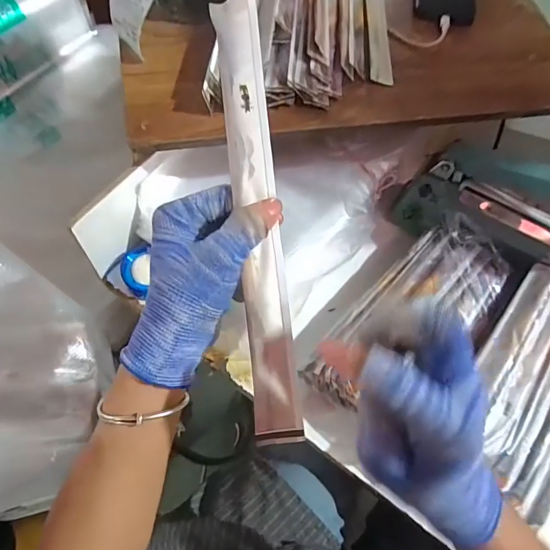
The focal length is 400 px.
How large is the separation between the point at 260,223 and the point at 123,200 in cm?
28.9

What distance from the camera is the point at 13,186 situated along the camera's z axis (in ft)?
2.37

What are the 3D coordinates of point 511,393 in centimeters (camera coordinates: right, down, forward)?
(24.4, 12.5, 41.7)

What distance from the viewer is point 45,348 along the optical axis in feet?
1.25

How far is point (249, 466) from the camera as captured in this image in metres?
0.47

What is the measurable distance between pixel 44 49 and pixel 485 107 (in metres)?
0.83

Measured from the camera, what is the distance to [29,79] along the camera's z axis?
2.698ft

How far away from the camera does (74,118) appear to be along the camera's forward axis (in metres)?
0.80

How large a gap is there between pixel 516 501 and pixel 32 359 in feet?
1.64

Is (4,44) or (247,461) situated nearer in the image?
(247,461)

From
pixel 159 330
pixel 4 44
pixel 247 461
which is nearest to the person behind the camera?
pixel 159 330

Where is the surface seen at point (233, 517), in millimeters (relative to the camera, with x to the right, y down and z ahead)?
(-48, 278, 425)

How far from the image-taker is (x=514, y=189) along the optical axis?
0.52m

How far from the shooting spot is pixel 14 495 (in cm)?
30.9

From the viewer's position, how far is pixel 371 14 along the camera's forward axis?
54.3 cm

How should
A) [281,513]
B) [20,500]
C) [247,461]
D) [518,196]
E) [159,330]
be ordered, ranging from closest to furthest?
[159,330], [20,500], [281,513], [247,461], [518,196]

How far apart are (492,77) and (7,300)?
59.0 cm

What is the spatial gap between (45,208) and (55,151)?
115mm

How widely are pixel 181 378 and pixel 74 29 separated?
0.92 m

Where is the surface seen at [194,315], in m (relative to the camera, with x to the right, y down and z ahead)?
(-0.047, 0.024, 0.224)

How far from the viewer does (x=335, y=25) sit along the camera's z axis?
1.675 ft

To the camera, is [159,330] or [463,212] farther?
[463,212]

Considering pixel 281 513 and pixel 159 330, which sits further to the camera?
pixel 281 513
